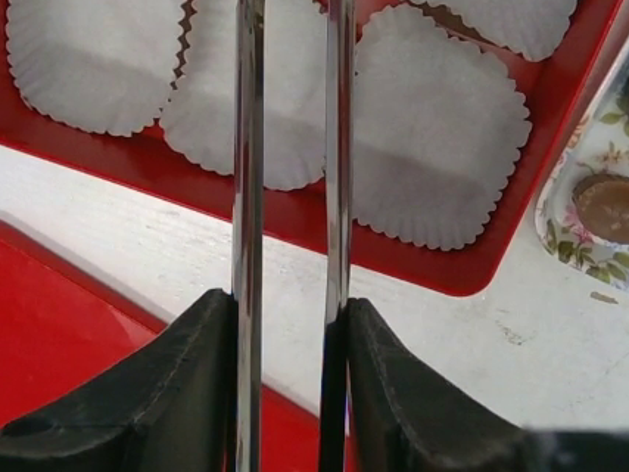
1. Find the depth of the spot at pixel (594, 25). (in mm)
~198 mm
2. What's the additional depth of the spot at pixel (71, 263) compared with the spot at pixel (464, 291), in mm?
~91 mm
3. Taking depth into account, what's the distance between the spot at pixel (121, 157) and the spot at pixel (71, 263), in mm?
~90 mm
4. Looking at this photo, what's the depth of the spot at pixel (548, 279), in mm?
~280 mm
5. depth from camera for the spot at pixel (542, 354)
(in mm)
~294 mm
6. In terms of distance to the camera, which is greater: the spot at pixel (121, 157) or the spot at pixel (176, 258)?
The spot at pixel (176, 258)
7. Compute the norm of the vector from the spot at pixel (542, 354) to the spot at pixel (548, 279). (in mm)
~38 mm
